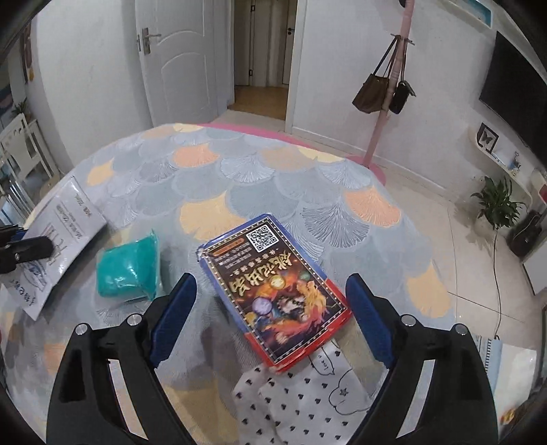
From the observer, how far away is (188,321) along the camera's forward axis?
0.120m

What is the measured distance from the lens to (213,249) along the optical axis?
0.128 meters

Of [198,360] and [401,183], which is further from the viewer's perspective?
[401,183]

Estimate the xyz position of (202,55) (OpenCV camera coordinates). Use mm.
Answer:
(-588, -1396, 1269)

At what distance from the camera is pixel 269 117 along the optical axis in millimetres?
1933

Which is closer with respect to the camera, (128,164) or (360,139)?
(128,164)

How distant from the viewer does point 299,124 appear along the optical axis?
160.7 centimetres

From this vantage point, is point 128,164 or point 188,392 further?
point 128,164

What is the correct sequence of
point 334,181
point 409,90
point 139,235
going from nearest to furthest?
point 139,235
point 334,181
point 409,90

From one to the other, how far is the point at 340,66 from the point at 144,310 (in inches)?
62.86

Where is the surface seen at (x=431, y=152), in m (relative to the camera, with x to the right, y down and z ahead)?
(1.198, -0.531, 1.186)

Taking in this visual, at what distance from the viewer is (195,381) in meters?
0.097

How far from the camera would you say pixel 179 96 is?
1.303 meters

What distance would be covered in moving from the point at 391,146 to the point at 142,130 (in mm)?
1867

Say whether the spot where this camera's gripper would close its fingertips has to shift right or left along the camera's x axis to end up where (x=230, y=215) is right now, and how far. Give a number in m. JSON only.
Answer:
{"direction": "left", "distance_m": 0.037}

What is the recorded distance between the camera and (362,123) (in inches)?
52.69

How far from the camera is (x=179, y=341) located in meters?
0.111

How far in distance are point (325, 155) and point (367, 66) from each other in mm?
1365

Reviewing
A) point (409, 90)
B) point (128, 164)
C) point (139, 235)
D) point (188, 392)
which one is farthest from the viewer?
point (409, 90)

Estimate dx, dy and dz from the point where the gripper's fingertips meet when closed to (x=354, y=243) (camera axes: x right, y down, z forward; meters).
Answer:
(0.062, -0.020, 0.027)

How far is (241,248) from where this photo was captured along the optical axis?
13.0 cm

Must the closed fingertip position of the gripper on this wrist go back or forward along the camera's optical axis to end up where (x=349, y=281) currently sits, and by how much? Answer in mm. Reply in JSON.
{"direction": "back", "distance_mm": 22}

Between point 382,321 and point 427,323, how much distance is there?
0.301 feet

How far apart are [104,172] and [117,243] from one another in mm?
141

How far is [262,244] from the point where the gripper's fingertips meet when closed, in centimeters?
2.5

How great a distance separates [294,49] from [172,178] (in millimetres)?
1546

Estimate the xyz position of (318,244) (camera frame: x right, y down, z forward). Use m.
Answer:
(0.034, 0.017, 0.156)
